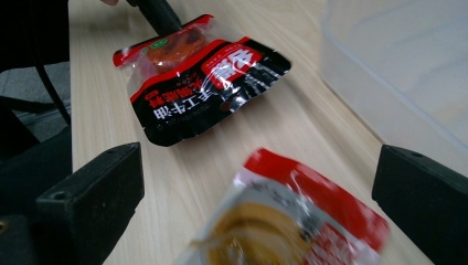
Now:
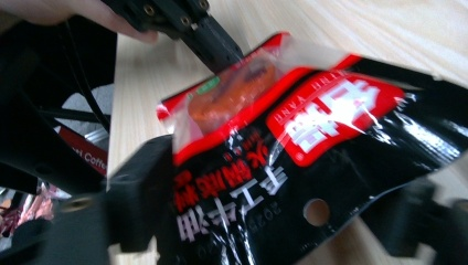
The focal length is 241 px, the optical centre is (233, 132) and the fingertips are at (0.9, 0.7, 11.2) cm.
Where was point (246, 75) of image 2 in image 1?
[187, 39]
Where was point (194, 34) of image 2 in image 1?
[148, 3]
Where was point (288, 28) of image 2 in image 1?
[214, 13]
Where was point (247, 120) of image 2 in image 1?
[190, 66]
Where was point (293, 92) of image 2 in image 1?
[216, 52]
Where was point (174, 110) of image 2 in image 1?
[131, 59]
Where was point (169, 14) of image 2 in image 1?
out of view
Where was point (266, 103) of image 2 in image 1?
[200, 57]
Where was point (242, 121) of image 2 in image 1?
[187, 65]
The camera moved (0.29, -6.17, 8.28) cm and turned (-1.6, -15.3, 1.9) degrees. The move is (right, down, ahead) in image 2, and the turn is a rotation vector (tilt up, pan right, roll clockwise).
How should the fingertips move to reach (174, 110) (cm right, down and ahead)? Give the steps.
In image 1: (131, 59)
Lens distortion: small
Corrected for the turn = (131, 59) rotated by (1.6, 15.3, -1.9) degrees = (198, 59)
Parallax in y = 59 − 110 = -51 px
Pixels from centre = 59 − 132 = -73 px
Depth = (focal length × move down − pixels from centre × move ahead) / parallax = (241 × (-6.17) − (-73) × 8.28) / (-51) = (-1486.97 − (-604.44)) / (-51) = -882.53 / (-51) = 17.3 cm
Right of the camera = (x − centre x) × depth / focal length = (174 − 233) × 17.3 / 241 = -4.2 cm
Down from the camera = (y − centre y) × depth / focal length = (110 − 132) × 17.3 / 241 = -1.6 cm
From the fingertips = (right, down, depth) − fingertips = (-4.2, -1.6, 17.3) − (0.9, 0.7, 11.2) = (-5.1, -2.3, 6.1) cm
If I closed now, would that point be between the fingertips? no
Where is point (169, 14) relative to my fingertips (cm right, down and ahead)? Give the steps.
In image 1: out of view, so can't triangulate
Depth by eye ≈ 14.7 cm
Right of the camera = (x − centre x) × depth / focal length = (169 − 233) × 14.7 / 241 = -3.9 cm
Down from the camera = (y − centre y) × depth / focal length = (14 − 132) × 14.7 / 241 = -7.2 cm
From the fingertips = (right, down, depth) − fingertips = (-3.9, -7.2, 14.7) − (0.9, 0.7, 11.2) = (-4.8, -7.9, 3.5) cm
If I closed now, would that point be between the fingertips? no
